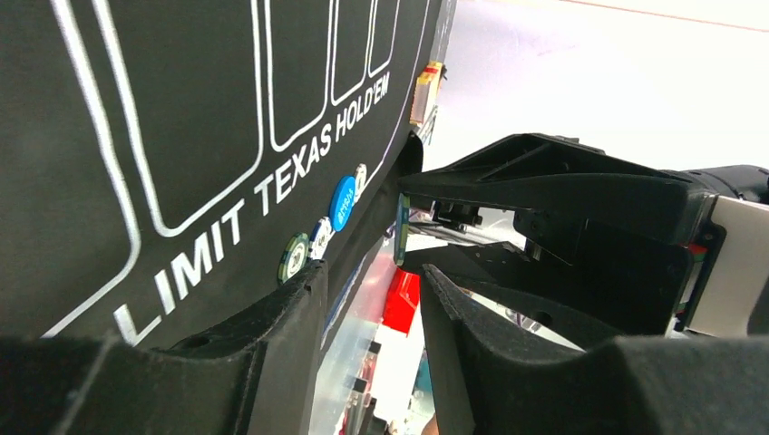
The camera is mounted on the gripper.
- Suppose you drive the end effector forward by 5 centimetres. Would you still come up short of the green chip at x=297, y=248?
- Yes.
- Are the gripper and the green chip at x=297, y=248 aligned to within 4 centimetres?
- No.
